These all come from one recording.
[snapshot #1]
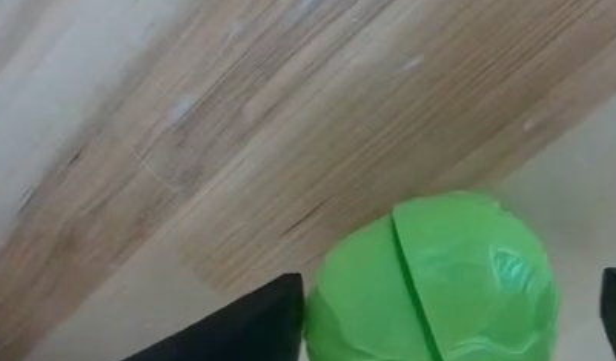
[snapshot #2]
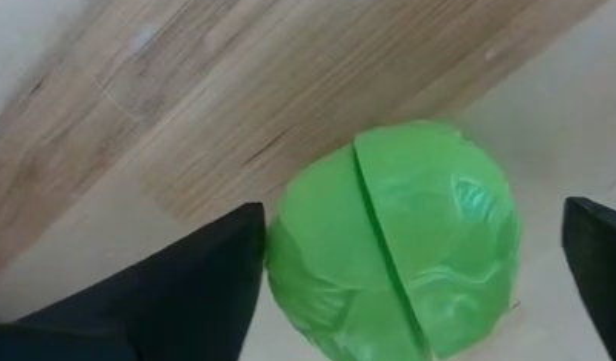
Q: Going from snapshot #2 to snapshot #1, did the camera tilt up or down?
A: up
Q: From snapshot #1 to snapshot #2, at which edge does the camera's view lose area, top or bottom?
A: top
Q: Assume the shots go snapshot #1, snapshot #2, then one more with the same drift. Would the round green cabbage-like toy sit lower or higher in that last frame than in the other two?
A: higher
